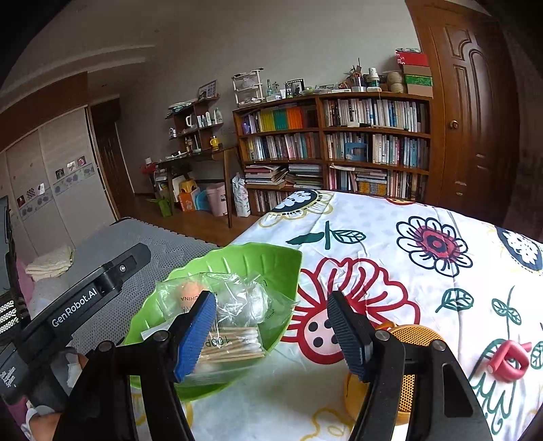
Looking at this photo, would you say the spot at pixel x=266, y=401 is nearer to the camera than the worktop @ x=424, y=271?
yes
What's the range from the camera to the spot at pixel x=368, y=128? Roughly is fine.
Its depth is about 116cm.
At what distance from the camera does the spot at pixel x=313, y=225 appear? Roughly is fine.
It's roughly 38cm from the lens.
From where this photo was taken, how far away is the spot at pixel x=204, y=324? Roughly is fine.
I'd estimate 9cm.
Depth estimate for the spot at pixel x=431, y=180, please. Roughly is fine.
Roughly 109cm.
